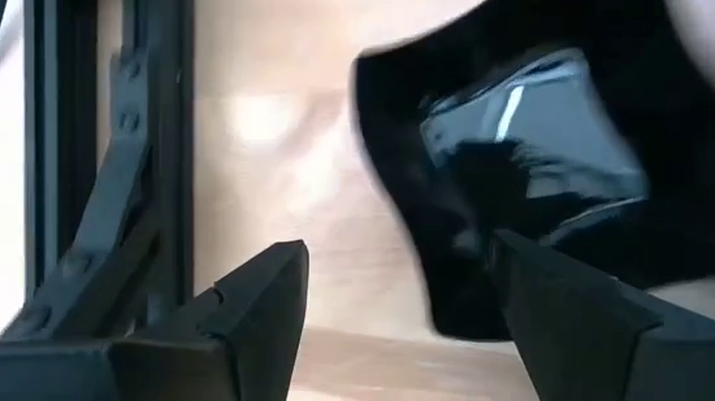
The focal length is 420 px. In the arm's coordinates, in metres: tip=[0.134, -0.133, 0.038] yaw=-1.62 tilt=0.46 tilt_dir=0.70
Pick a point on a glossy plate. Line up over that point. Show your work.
Glossy plate: pixel (534, 181)
Where the gripper would land: (426, 220)
Offset right in the picture ~ 0.036 m
Offset up in the picture ~ 0.015 m
Picture right, in the arm's axes = (cos(yaw), sin(yaw)) = (cos(-1.62), sin(-1.62)) = (-0.049, -0.999)
Picture up, in the arm's axes = (-sin(yaw), cos(yaw)) = (0.999, -0.049)
Move = offset right * picture right + offset up * picture up = 0.036 * (-0.049, -0.999) + 0.015 * (0.999, -0.049) = (0.013, -0.037) m
Target = tip + move = (0.134, -0.133) + (0.013, -0.037) = (0.147, -0.170) m
Length of the move = sqrt(0.013**2 + (-0.037)**2) = 0.039 m
Already lined up (within 0.02 m)? 0.039 >= 0.02, so no
